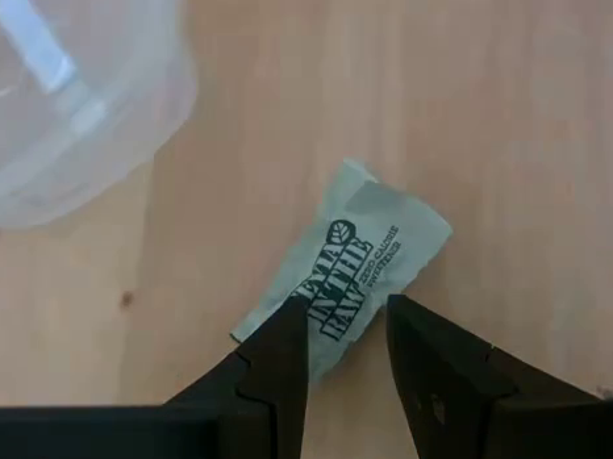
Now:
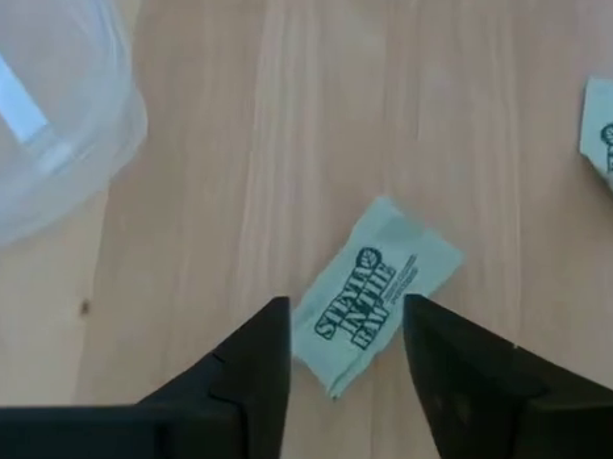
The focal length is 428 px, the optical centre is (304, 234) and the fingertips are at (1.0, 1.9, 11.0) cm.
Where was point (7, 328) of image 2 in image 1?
[45, 319]
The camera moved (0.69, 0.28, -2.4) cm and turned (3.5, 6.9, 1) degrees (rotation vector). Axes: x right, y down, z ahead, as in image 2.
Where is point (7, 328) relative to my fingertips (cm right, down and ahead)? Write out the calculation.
Match in image 1: (45, 319)
Lens distortion: small
Without the rotation = (45, 319) rotated by (-3.5, -6.9, -1) degrees = (-34, 361)
Shift in x = -34 - 7 = -41 px
Pixels from centre = -34 - 304 = -338 px
Depth = (focal length * move right - pixels from centre * move ahead) / shift = (428 * 0.69 - (-338) * (-2.4)) / (-41) = (295.32 - 811.2) / (-41) = -515.88 / (-41) = 12.6 cm
Right of the camera: about -8.9 cm
Down from the camera: about 2.8 cm
Offset = (right, down, depth) - fingertips = (-8.9, 2.8, 12.6) - (1.0, 1.9, 11.0) = (-9.9, 0.9, 1.6) cm
If I closed now, would that point be between the fingertips? no
